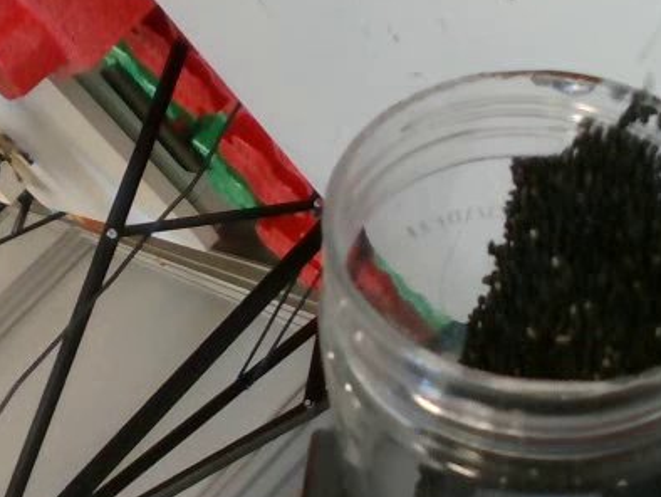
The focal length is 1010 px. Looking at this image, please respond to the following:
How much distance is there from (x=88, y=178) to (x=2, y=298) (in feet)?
4.240

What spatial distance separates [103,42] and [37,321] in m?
1.909

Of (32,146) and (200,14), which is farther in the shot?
(32,146)

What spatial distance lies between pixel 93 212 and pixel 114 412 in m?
0.397

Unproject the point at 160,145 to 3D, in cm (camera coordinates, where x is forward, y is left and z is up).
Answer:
(126.2, 21.1, 12.8)

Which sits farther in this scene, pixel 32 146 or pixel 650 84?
pixel 32 146

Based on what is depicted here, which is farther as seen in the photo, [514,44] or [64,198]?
[64,198]

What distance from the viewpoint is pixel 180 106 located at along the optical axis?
1.145 meters

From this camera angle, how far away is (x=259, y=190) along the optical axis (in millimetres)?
1137

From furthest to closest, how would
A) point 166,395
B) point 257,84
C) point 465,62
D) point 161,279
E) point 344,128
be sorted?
point 161,279, point 166,395, point 257,84, point 344,128, point 465,62

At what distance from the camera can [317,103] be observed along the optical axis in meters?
0.667

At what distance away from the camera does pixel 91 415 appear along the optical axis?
1831 mm

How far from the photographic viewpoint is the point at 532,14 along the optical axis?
16.52 inches

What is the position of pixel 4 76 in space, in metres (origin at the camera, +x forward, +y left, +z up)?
(0.807, 0.257, 0.135)

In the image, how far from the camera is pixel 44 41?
2.594 ft

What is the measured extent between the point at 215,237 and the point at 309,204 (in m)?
0.409

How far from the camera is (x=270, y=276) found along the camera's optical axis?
0.961 m

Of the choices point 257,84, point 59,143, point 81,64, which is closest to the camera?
point 257,84

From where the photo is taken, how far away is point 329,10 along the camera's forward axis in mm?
552

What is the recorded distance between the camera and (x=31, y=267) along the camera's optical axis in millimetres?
2854

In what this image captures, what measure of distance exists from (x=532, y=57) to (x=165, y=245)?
1.620 m

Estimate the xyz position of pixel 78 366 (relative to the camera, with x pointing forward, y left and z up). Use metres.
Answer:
(2.051, 0.515, -0.242)

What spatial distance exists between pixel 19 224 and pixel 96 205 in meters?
1.364
